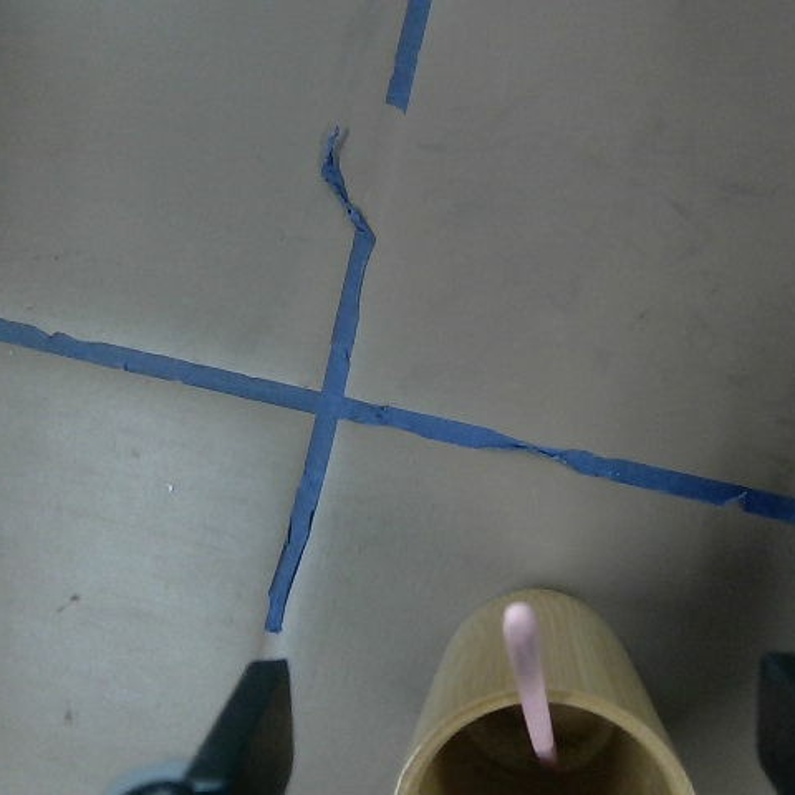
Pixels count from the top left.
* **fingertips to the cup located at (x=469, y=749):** 0.169 m
